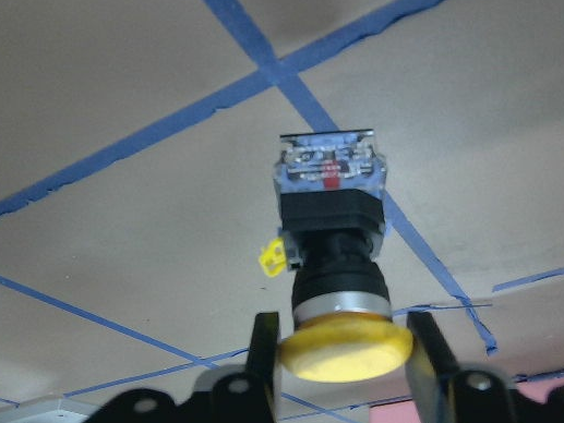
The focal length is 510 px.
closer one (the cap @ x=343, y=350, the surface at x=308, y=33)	the cap @ x=343, y=350
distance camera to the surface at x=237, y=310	0.38 m
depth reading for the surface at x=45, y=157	0.24 m
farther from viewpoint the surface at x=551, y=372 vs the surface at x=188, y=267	the surface at x=551, y=372
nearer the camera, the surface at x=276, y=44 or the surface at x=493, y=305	the surface at x=276, y=44
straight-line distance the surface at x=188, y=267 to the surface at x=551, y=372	0.41 m
